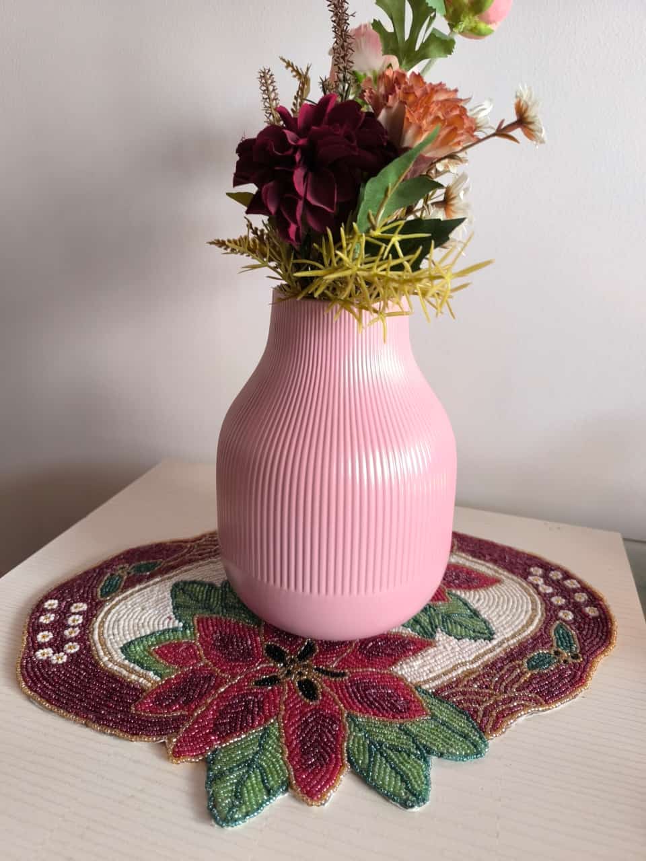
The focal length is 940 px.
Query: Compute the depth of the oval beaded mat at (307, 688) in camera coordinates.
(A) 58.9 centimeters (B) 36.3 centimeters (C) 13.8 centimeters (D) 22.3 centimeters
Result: A
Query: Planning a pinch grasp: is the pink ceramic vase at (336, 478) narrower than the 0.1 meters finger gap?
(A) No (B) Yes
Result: A
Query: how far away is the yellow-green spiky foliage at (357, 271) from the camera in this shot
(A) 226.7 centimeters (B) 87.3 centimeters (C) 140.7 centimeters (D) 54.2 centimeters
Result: D
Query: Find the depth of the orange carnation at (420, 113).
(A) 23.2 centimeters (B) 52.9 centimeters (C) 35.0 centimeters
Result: B
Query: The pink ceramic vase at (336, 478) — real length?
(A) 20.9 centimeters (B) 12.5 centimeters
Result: A
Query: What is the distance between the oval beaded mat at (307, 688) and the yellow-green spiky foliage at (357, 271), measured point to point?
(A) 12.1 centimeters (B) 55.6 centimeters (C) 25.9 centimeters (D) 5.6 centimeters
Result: C
